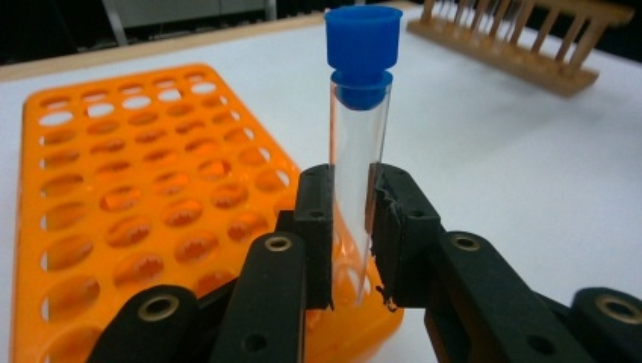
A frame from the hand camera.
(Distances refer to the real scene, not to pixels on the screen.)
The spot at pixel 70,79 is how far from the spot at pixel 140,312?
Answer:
378 mm
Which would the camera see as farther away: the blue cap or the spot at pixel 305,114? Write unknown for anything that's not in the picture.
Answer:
the spot at pixel 305,114
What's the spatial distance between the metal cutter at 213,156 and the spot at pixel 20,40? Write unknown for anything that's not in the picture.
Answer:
unknown
